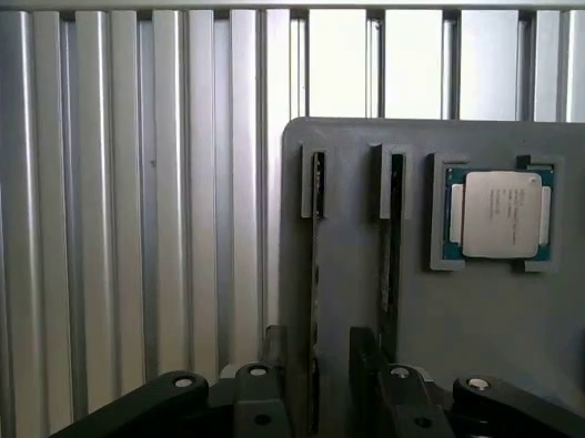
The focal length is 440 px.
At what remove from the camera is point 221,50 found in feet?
0.758

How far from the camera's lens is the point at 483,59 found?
0.230m

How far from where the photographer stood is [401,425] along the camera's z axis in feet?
0.270

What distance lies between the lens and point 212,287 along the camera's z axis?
0.236 meters

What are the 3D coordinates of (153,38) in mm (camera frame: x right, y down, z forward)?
(-74, -96, 229)

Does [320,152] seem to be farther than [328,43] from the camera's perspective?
No

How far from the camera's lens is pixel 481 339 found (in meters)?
0.231

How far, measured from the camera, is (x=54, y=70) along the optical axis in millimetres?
228

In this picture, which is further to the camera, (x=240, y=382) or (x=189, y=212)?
(x=189, y=212)

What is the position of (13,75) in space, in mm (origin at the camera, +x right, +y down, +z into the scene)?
(-149, -77, 228)

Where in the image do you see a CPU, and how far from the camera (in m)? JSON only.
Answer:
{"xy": [501, 215], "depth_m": 0.213}

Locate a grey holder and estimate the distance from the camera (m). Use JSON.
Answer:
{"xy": [462, 322], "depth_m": 0.230}

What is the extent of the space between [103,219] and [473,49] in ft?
0.710

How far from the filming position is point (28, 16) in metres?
0.226

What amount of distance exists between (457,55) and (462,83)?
15 mm

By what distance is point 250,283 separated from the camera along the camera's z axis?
0.235 meters

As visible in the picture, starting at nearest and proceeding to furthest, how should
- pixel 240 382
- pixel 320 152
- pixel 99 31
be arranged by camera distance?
pixel 240 382 < pixel 320 152 < pixel 99 31

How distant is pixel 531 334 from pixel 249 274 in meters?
0.152

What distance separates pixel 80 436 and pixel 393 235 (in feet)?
0.528
